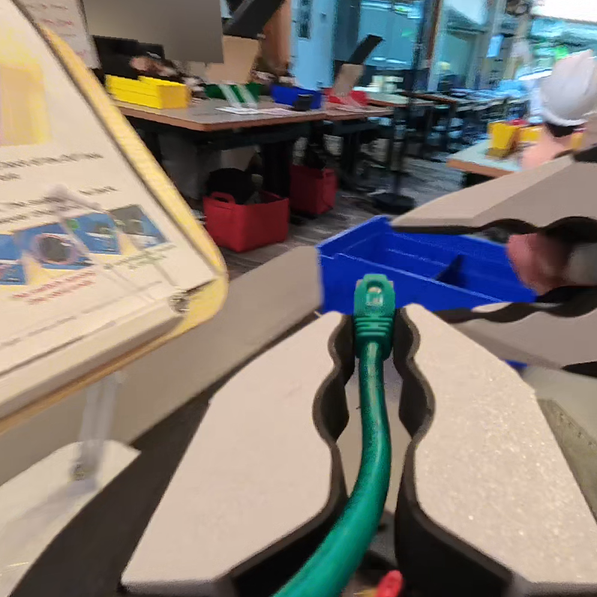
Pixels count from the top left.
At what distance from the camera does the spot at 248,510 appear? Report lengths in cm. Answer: about 7.1 centimetres
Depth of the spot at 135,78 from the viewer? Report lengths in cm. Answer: about 281.1 centimetres
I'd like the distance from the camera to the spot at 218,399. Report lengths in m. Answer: about 0.096 metres
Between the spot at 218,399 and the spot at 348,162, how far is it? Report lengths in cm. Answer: about 458.6 centimetres
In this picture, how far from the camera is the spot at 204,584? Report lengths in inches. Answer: about 2.4 inches
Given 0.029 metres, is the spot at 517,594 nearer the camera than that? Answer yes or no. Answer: no
